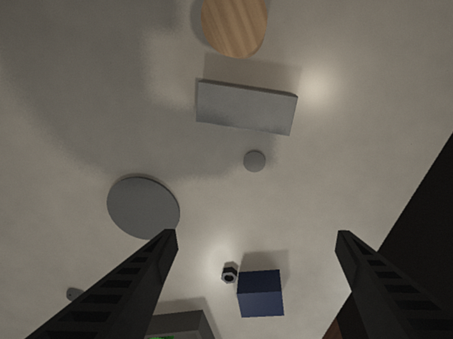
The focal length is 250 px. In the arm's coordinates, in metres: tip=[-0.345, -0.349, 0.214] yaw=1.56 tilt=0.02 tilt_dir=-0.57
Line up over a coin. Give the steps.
Coin: at (254, 161)
Spot straight below the gripper: (256, 154)
Gap right in the image ≈ -0.003 m
Gap up in the image ≈ -0.008 m
Image right, in the arm's axes = (cos(yaw), sin(yaw)) = (cos(1.56), sin(1.56)) = (0.011, 1.000)
Image up, in the arm's axes = (-sin(yaw), cos(yaw)) = (-1.000, 0.011)
Move = gap right * image right + gap up * image up = -0.003 * (0.011, 1.000) + (-0.008) * (-1.000, 0.011) = (0.008, -0.003) m
Goal = tip + move = (-0.345, -0.349) + (0.008, -0.003) = (-0.337, -0.352) m
Distance to move = sqrt(0.008^2 + (-0.003)^2) = 0.009 m
Lined up before the move (within 0.02 m)? 0.009 < 0.02, so yes
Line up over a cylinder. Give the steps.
Cylinder: at (234, 26)
Spot straight below the gripper: (256, 154)
Gap right in the image ≈ -0.013 m
Gap up in the image ≈ 0.107 m
Image right, in the arm's axes = (cos(yaw), sin(yaw)) = (cos(1.56), sin(1.56)) = (0.011, 1.000)
Image up, in the arm's axes = (-sin(yaw), cos(yaw)) = (-1.000, 0.011)
Move = gap right * image right + gap up * image up = -0.013 * (0.011, 1.000) + 0.107 * (-1.000, 0.011) = (-0.107, -0.012) m
Goal = tip + move = (-0.345, -0.349) + (-0.107, -0.012) = (-0.452, -0.361) m
Distance to move = sqrt((-0.107)^2 + (-0.012)^2) = 0.108 m
Lined up before the move (within 0.02 m)? 0.108 >= 0.02, so no
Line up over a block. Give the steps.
Block: at (260, 294)
Spot straight below the gripper: (256, 154)
Gap right in the image ≈ 0.006 m
Gap up in the image ≈ -0.168 m
Image right, in the arm's axes = (cos(yaw), sin(yaw)) = (cos(1.56), sin(1.56)) = (0.011, 1.000)
Image up, in the arm's axes = (-sin(yaw), cos(yaw)) = (-1.000, 0.011)
Move = gap right * image right + gap up * image up = 0.006 * (0.011, 1.000) + (-0.168) * (-1.000, 0.011) = (0.168, 0.004) m
Goal = tip + move = (-0.345, -0.349) + (0.168, 0.004) = (-0.177, -0.345) m
Distance to move = sqrt(0.168^2 + 0.004^2) = 0.168 m
Lined up before the move (within 0.02 m)? 0.168 >= 0.02, so no
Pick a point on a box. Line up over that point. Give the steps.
Box: at (245, 107)
Spot straight below the gripper: (256, 154)
Gap right in the image ≈ -0.010 m
Gap up in the image ≈ 0.051 m
Image right, in the arm's axes = (cos(yaw), sin(yaw)) = (cos(1.56), sin(1.56)) = (0.011, 1.000)
Image up, in the arm's axes = (-sin(yaw), cos(yaw)) = (-1.000, 0.011)
Move = gap right * image right + gap up * image up = -0.010 * (0.011, 1.000) + 0.051 * (-1.000, 0.011) = (-0.051, -0.009) m
Goal = tip + move = (-0.345, -0.349) + (-0.051, -0.009) = (-0.396, -0.358) m
Distance to move = sqrt((-0.051)^2 + (-0.009)^2) = 0.052 m
Lined up before the move (within 0.02 m)? 0.052 >= 0.02, so no
